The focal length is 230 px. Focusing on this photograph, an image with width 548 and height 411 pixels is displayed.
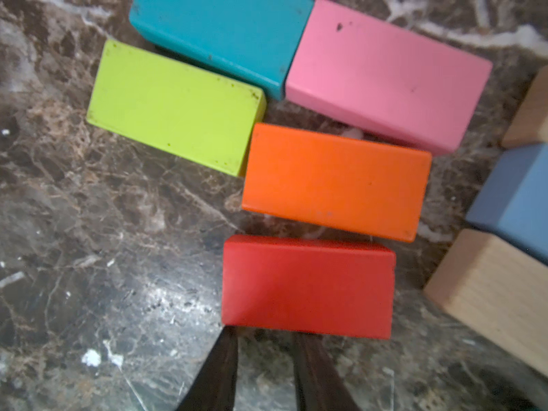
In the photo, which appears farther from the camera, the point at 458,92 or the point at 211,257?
the point at 211,257

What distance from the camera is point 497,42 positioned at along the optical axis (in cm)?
8.8

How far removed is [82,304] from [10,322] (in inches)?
1.53

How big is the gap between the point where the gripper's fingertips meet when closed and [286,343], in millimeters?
10

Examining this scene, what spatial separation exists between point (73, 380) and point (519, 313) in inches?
7.25

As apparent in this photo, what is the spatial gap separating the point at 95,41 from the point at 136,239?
0.08 metres

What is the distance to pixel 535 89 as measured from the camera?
3.33 inches

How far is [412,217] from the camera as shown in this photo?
79 mm

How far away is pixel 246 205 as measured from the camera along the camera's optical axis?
0.08 m

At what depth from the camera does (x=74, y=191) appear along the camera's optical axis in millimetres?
101

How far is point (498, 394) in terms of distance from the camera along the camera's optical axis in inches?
3.77

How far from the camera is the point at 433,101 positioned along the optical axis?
0.08 m

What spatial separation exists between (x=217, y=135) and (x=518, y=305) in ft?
0.37

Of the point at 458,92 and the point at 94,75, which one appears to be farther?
the point at 94,75

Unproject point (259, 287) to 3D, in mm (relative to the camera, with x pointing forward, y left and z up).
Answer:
(81, 5, -27)

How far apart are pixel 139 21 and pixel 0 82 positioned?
7.9 centimetres

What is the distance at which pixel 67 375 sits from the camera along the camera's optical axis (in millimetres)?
107

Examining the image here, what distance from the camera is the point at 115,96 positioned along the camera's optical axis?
82 millimetres

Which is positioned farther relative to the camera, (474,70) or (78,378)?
(78,378)

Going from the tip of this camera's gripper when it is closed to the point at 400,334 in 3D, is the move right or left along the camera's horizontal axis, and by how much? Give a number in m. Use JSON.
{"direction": "right", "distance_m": 0.054}

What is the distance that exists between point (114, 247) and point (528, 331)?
0.522ft

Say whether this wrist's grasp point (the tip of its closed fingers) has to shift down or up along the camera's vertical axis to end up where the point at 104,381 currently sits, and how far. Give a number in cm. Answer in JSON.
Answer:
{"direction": "down", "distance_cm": 2.7}

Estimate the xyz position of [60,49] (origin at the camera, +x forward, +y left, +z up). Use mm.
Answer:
(97, 94, 64)

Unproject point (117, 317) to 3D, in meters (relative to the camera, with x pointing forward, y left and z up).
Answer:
(0.103, 0.071, -0.048)

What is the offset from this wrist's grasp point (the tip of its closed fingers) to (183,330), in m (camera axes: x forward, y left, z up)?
(0.006, 0.038, -0.002)
